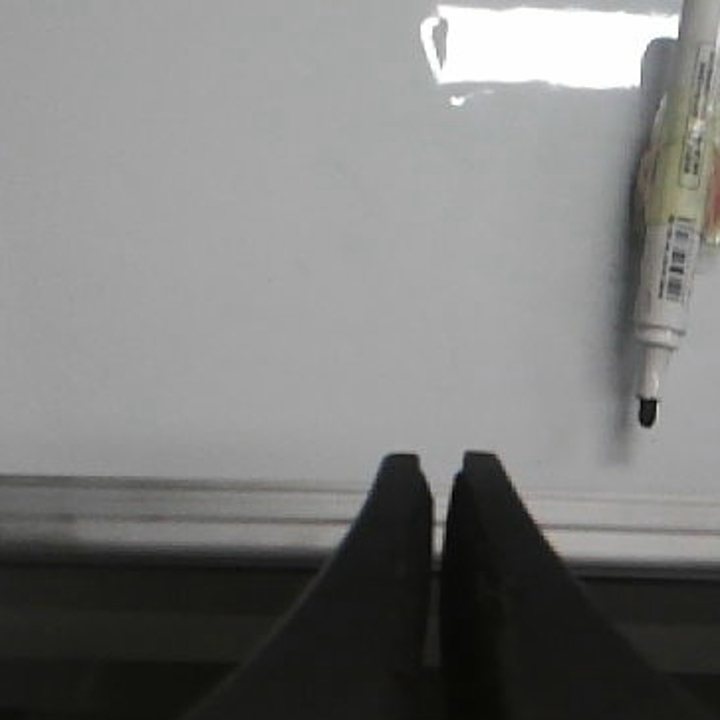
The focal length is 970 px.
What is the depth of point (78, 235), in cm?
28.4
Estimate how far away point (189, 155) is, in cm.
29.3
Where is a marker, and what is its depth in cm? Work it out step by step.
Position in the image: (677, 165)
Endpoints: (638, 186), (711, 196)
Apparent size = √((711 − 638)² + (196 − 186)²) = 74 px
Real size ≈ 2.2 cm
Depth = focal length × real size ÷ apparent size = 970 × 2.2 ÷ 74 = 28.8 cm
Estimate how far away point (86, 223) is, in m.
0.285
